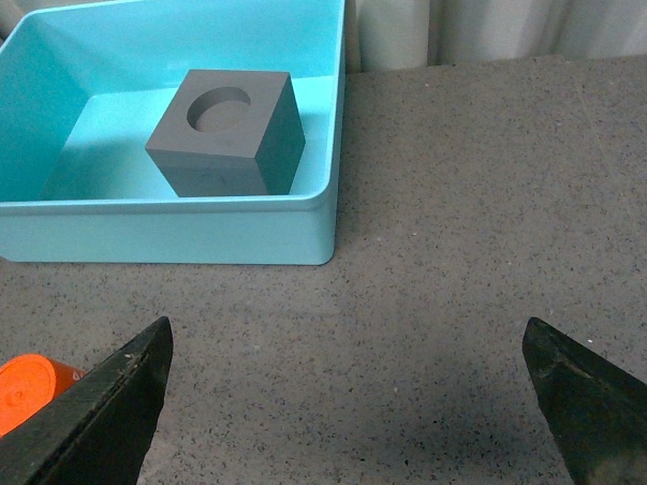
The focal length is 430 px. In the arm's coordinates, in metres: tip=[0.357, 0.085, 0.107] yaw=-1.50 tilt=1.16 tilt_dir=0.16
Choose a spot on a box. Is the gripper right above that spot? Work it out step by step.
Box: at (61, 184)
Where the gripper would land: (380, 458)
Error right in the image ≈ -0.291 m
Error up in the image ≈ 0.247 m
Image right, in the arm's axes = (cos(yaw), sin(yaw)) = (cos(-1.50), sin(-1.50)) = (0.071, -0.997)
Image up, in the arm's axes = (-sin(yaw), cos(yaw)) = (0.997, 0.071)
Move = error right × image right + error up × image up = -0.291 × (0.071, -0.997) + 0.247 × (0.997, 0.071) = (0.226, 0.308) m
Target = tip + move = (0.357, 0.085) + (0.226, 0.308) = (0.583, 0.393) m
Length of the move = √(0.226² + 0.308²) = 0.382 m
Lined up (within 0.02 m)? 0.382 ≥ 0.02, so no
